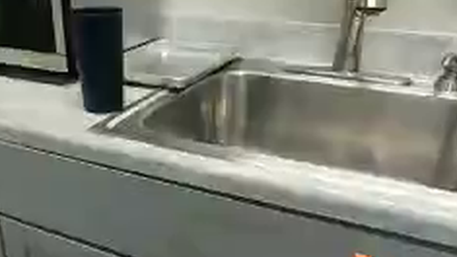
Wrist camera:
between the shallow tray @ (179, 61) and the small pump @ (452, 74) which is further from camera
The shallow tray.

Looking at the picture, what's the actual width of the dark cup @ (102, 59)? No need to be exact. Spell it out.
Three inches.

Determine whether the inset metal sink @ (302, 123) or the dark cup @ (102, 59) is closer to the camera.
The dark cup.

